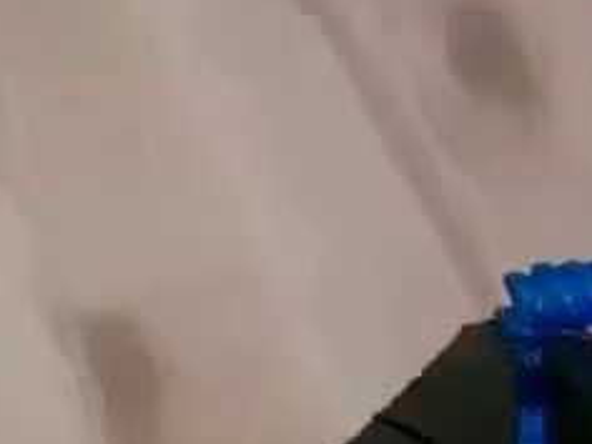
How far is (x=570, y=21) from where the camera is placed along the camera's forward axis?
0.218 metres

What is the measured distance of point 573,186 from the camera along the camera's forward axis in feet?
0.681

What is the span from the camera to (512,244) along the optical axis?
20.8 cm

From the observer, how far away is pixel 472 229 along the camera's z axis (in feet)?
0.699

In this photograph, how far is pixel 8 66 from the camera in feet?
0.851

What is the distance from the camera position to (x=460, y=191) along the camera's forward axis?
21.7cm

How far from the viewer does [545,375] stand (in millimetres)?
95

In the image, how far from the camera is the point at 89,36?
0.253 meters
